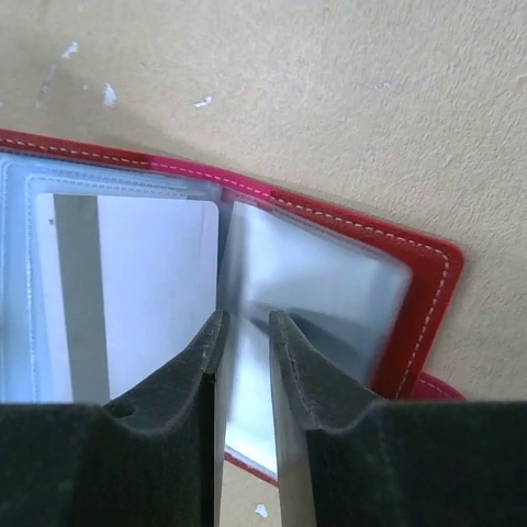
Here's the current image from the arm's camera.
Along the gripper's axis, how far is the red card holder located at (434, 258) ahead of the jaws?

0.005 metres

Sideways move to line up with the red card holder, please.
[A] left 0.052 metres
[B] right 0.052 metres

[B]

